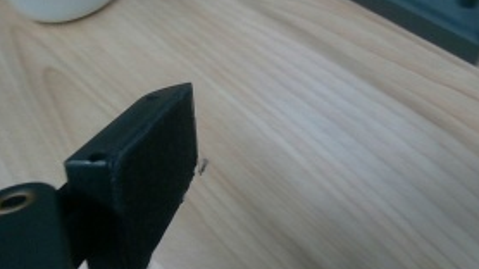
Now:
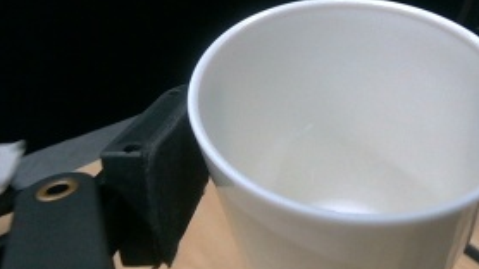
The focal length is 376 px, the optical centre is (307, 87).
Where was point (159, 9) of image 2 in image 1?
out of view
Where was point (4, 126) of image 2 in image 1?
out of view
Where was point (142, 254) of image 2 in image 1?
on the gripper
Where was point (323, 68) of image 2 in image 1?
out of view
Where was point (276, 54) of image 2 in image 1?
out of view
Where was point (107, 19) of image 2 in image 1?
out of view
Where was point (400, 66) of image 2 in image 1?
out of view
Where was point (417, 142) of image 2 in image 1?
out of view
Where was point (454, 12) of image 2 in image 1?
out of view
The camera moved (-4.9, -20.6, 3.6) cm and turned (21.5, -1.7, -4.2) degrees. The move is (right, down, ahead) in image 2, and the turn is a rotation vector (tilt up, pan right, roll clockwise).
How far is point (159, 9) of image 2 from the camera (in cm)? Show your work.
Same point in image 1: out of view, so can't triangulate
Estimated depth ~ 88.6 cm
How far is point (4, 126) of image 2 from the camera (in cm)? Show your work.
Same point in image 1: out of view, so can't triangulate
Estimated depth ~ 76.0 cm
